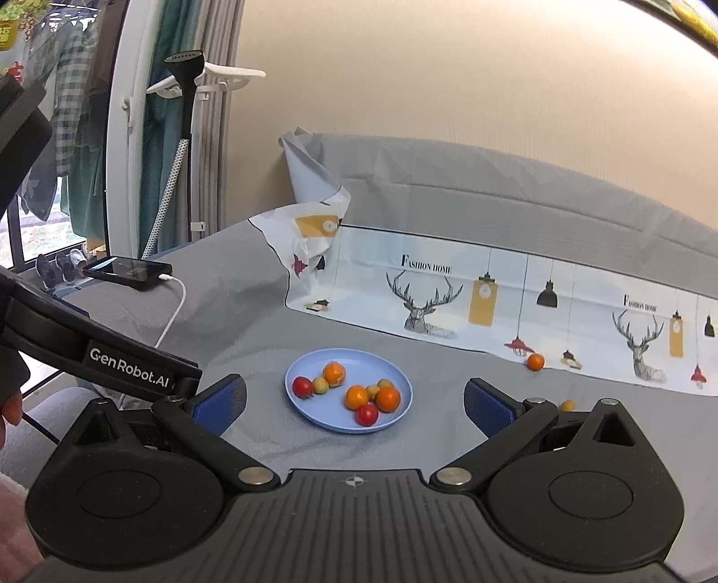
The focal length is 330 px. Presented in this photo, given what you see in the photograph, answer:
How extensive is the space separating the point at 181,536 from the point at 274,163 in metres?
1.175

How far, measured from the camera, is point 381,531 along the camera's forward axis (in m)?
0.044

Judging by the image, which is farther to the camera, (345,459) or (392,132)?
(392,132)

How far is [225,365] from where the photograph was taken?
0.521 metres

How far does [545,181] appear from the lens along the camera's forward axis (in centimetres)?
70.9

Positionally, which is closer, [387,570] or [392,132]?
[387,570]

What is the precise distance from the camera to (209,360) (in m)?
0.513

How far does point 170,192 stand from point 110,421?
921mm

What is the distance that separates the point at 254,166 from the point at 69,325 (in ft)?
3.773

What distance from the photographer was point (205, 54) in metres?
0.812

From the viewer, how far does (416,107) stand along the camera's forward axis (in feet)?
2.840

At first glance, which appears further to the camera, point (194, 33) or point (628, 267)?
point (194, 33)

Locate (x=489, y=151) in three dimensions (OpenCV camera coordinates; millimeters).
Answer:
(337, -376, 745)

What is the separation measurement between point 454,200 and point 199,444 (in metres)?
0.812

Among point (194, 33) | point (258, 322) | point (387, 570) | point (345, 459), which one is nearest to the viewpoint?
point (387, 570)

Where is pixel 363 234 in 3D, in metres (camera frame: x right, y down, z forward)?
(0.018, -0.168, 0.846)

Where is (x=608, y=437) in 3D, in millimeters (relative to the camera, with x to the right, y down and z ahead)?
(72, 39, 70)

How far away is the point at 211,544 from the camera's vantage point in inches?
1.46

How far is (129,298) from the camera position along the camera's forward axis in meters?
0.381

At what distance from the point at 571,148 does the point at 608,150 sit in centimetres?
12.8

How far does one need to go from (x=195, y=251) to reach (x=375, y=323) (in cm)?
41.3

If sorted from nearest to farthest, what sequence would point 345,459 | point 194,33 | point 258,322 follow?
point 345,459
point 258,322
point 194,33

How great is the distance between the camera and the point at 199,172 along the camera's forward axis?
2.858 ft
